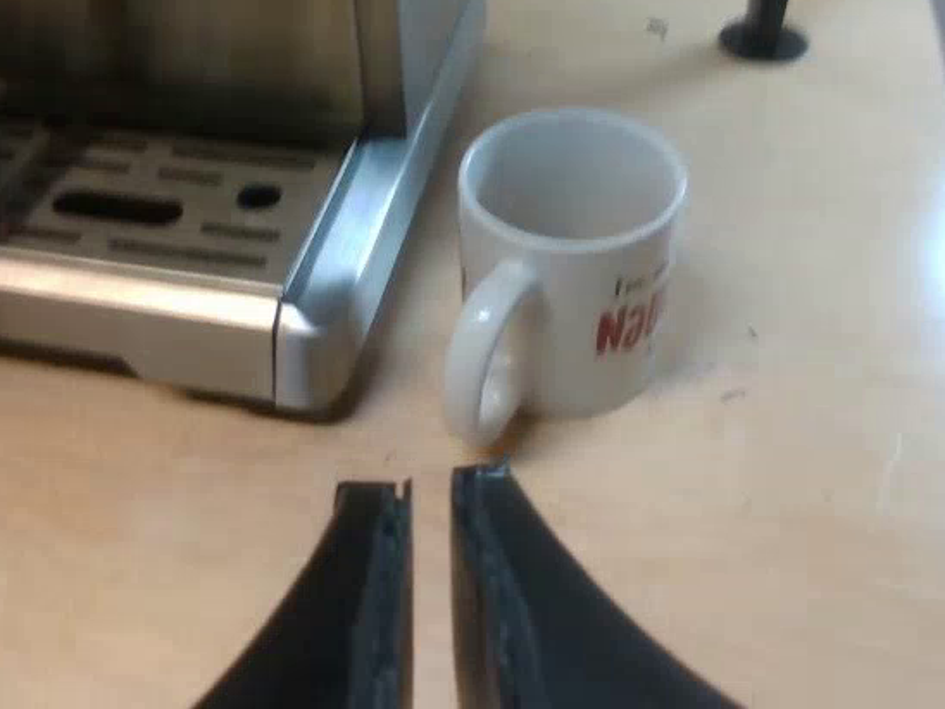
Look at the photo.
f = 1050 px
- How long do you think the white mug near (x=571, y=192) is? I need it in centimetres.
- About 11.8 centimetres
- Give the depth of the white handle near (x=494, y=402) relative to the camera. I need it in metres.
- About 0.390 metres
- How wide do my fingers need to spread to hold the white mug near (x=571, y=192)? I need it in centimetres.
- About 7.3 centimetres
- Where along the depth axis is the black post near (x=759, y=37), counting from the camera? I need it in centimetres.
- About 58.7 centimetres
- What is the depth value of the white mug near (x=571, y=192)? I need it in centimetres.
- About 42.4 centimetres
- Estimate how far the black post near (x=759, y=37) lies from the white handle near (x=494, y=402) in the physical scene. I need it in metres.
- About 0.316 metres
